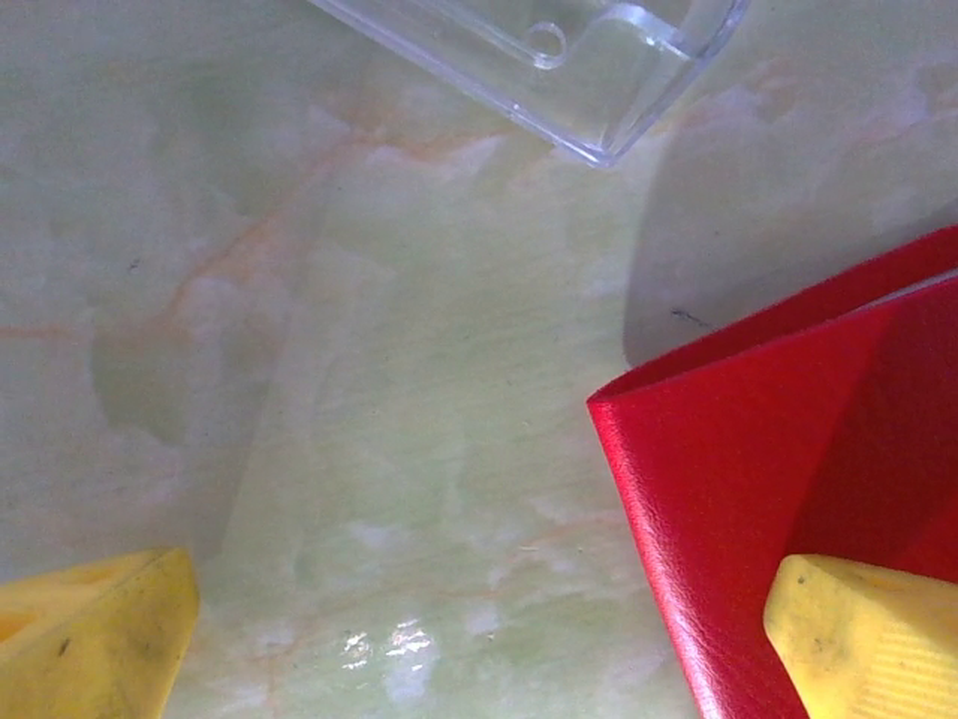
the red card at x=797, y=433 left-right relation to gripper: right
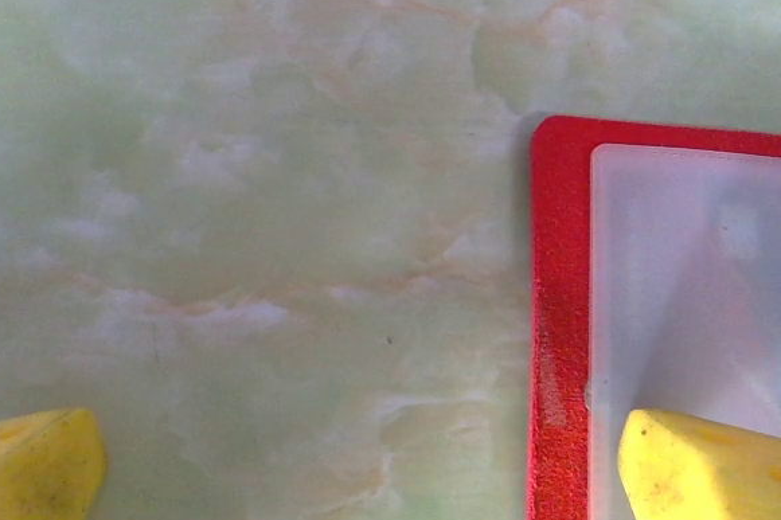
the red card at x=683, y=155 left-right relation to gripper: right
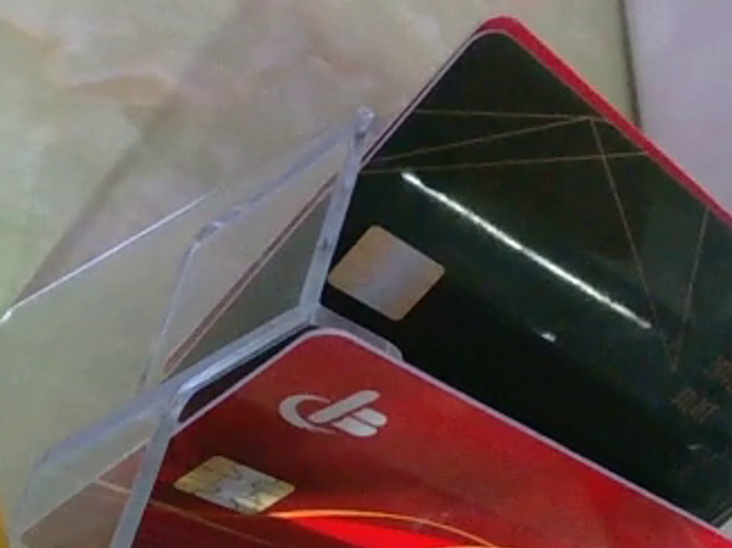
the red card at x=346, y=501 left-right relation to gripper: left
